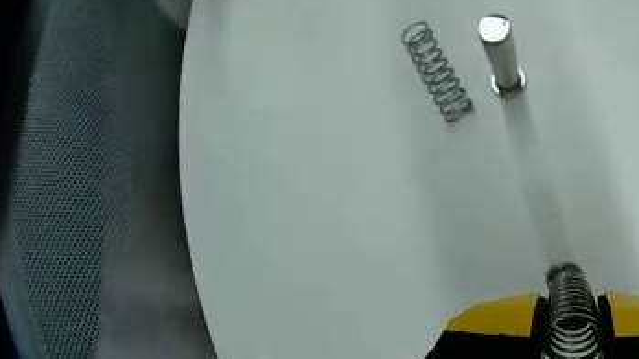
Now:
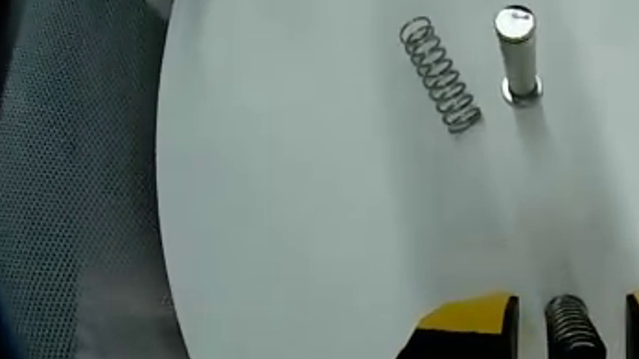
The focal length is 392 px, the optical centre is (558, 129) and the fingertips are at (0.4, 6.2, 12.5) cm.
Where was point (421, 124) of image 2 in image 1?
[422, 117]
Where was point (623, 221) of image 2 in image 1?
[618, 213]
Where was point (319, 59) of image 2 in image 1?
[330, 60]
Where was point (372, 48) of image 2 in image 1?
[377, 51]
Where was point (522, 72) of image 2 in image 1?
[505, 68]
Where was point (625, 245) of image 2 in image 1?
[622, 237]
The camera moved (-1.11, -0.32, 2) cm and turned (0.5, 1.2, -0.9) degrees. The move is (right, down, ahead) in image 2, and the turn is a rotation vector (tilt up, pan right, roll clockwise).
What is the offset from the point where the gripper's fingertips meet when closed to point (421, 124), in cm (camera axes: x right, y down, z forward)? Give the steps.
In image 1: (422, 117)
Lens distortion: small
Without the rotation = (422, 117) rotated by (-0.5, -1.2, 0.9) degrees = (413, 118)
Disparity in x = 413 - 421 = -8 px, too small to triangulate
Depth by eye: about 15.6 cm
Right of the camera: about -5.7 cm
Down from the camera: about -0.2 cm
From the fingertips = (right, down, depth) - fingertips = (-5.7, -0.2, 15.6) - (0.4, 6.2, 12.5) = (-6.1, -6.4, 3.1) cm
Between the fingers? no
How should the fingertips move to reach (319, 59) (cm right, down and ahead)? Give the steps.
In image 1: (330, 60)
Lens distortion: too large to triangulate
Depth by eye: about 16.0 cm
Right of the camera: about -11.4 cm
Down from the camera: about -3.3 cm
From the fingertips = (right, down, depth) - fingertips = (-11.4, -3.3, 16.0) - (0.4, 6.2, 12.5) = (-11.8, -9.5, 3.5) cm
Between the fingers? no
